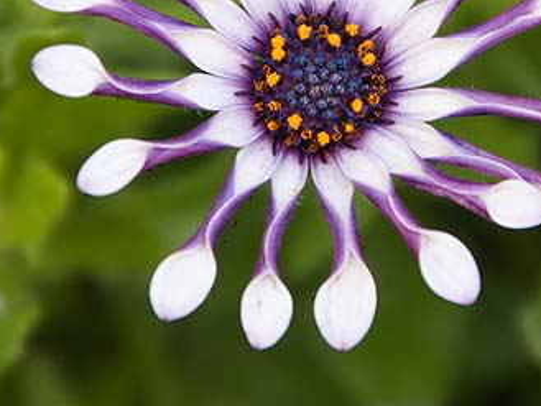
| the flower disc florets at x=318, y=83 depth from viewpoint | 23.4 cm. |
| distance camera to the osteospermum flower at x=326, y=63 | 23.5 cm. |
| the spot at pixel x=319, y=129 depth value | 22.9 cm. |
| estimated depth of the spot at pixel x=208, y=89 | 22.4 cm. |
